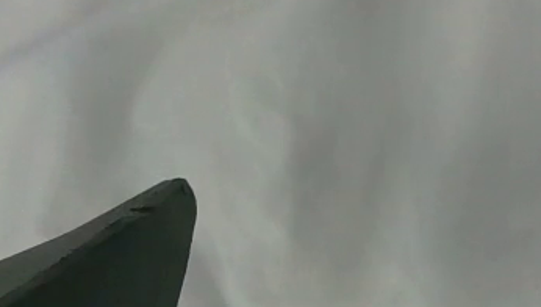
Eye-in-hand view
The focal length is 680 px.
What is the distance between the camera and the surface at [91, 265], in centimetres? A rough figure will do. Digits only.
11
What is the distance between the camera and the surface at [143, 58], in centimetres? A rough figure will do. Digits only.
21
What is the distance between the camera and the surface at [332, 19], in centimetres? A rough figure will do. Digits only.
20
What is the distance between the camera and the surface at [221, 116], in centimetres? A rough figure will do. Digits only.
21
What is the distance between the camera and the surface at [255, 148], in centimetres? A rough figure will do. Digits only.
21
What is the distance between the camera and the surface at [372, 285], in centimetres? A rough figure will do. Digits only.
21
